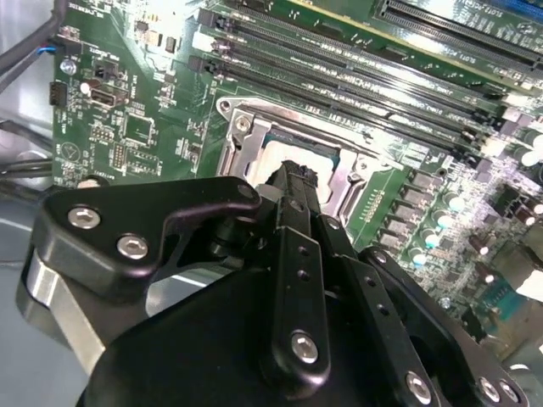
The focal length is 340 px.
### From the camera, how far is the cpu seen at (297,147) (cm)?
18.2 cm

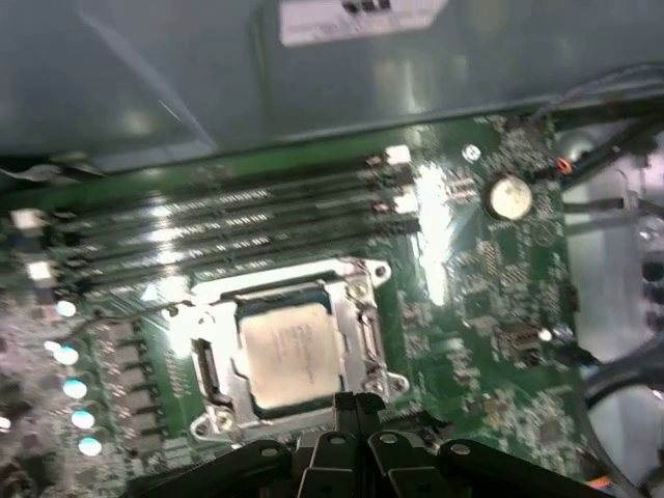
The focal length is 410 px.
### From the camera, how far is the spot at pixel (304,429) (cm)?
19.1 cm

